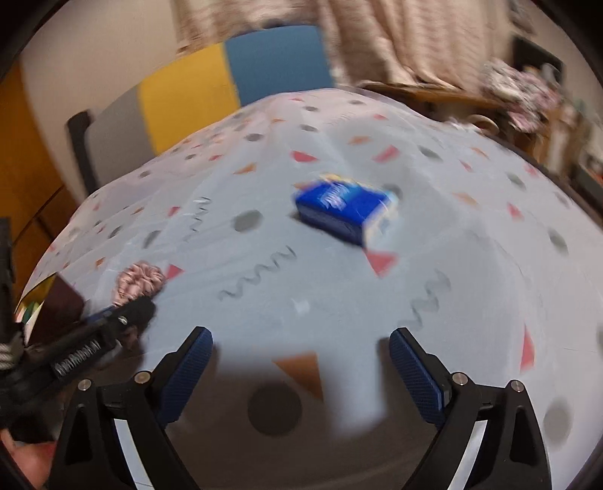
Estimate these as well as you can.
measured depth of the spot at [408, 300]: 5 inches
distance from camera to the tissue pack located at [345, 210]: 7 inches
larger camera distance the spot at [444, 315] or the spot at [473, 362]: the spot at [444, 315]
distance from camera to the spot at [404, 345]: 4 inches
